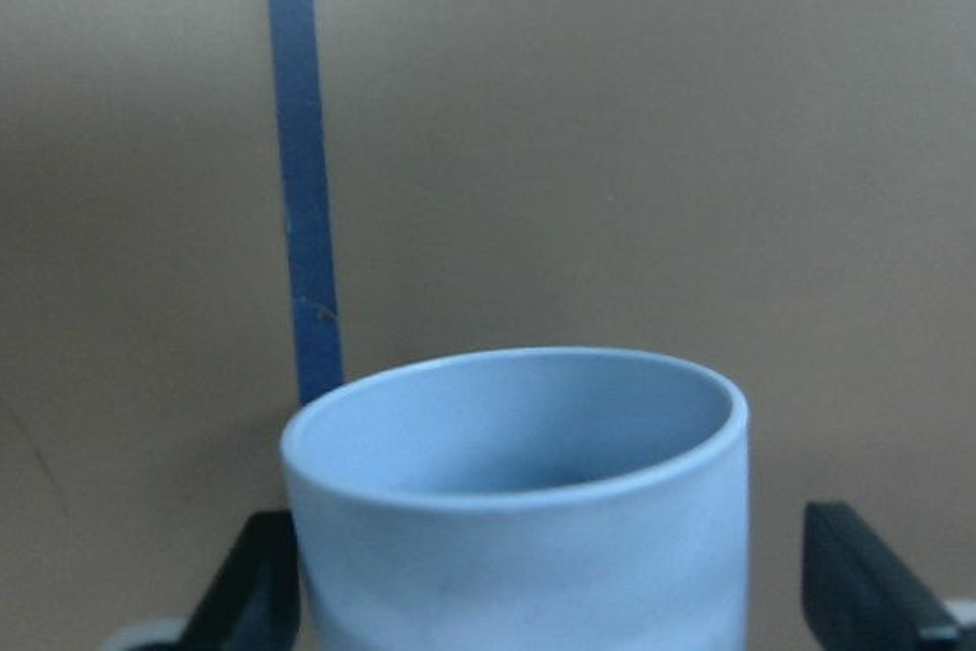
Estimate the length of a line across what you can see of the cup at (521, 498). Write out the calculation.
Actual size ≈ 7.1 cm
Endpoints: (291, 498), (746, 498)
Size in pixels = 746 - 291 = 455 px
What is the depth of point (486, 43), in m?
0.180
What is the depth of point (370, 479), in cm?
16.0
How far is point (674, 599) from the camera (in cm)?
11.3
